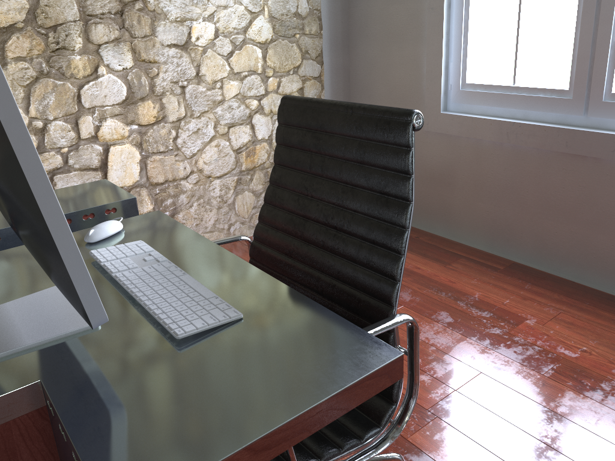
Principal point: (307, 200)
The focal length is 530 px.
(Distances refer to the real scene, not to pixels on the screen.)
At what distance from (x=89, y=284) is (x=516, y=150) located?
2318 mm

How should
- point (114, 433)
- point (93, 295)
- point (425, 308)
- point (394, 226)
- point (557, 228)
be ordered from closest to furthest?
1. point (114, 433)
2. point (93, 295)
3. point (394, 226)
4. point (425, 308)
5. point (557, 228)

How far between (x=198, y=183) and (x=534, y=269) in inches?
69.4

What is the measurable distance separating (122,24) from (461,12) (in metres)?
1.67

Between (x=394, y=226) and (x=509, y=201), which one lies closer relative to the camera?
(x=394, y=226)

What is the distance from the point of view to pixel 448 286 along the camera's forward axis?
2.46 meters

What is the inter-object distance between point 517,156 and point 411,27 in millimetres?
924

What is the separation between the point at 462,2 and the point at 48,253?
8.35ft

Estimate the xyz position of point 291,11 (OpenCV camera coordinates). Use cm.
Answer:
(-9, -107, 299)

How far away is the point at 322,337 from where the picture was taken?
81cm

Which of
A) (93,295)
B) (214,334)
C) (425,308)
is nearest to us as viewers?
(93,295)

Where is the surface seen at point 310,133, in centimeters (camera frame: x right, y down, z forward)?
(1, -15, 122)

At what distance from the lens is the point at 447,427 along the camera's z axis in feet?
5.32

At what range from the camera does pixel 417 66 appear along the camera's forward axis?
295cm

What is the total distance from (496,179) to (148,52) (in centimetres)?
183

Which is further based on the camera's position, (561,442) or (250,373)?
(561,442)

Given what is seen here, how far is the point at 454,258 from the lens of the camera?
274cm

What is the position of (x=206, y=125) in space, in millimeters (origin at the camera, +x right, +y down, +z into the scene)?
(-533, -397, 2816)

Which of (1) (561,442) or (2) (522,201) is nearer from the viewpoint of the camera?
(1) (561,442)

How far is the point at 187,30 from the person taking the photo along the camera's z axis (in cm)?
264

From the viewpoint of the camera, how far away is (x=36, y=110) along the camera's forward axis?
230 cm

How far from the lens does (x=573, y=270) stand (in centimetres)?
250

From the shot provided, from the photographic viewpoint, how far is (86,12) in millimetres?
2337
